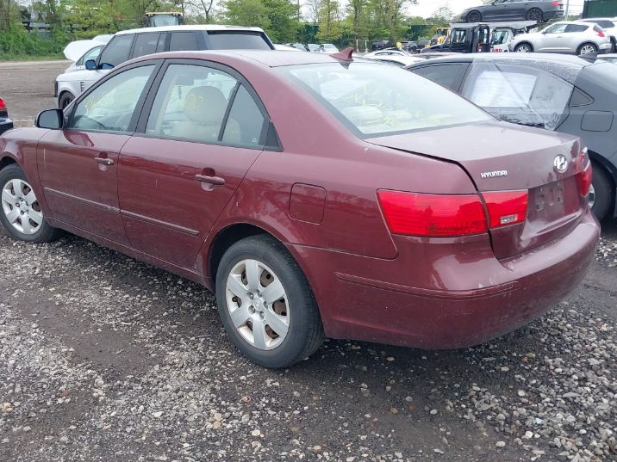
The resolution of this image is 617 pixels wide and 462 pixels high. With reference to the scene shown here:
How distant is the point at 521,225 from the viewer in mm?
2738

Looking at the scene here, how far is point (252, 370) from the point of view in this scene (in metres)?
3.31

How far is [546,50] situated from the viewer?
23.9m

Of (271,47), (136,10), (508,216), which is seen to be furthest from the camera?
(136,10)

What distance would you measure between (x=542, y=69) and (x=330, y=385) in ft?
12.6

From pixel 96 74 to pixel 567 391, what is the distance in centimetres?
1001

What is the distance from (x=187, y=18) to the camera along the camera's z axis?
5551cm

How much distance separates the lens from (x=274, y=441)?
274cm

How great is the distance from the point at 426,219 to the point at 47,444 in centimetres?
193

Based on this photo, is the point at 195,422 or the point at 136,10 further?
the point at 136,10

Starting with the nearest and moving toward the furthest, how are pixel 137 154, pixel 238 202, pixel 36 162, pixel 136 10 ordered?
pixel 238 202, pixel 137 154, pixel 36 162, pixel 136 10

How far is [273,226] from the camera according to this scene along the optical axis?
299 centimetres

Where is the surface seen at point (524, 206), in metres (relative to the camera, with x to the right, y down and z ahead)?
(0.94, -0.11, 2.72)

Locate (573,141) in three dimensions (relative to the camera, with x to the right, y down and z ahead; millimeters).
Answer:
(1358, -459, 3214)

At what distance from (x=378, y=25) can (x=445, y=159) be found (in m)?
62.4

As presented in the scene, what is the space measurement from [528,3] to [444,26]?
114 feet

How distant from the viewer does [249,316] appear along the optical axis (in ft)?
10.8

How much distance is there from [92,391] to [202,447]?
0.78 metres

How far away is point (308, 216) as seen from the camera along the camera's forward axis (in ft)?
9.35

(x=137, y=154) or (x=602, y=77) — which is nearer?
(x=137, y=154)

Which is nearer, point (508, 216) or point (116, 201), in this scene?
point (508, 216)

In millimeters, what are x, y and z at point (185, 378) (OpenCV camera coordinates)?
(-651, 781, 3239)

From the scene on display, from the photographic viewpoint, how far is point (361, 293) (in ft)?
9.06
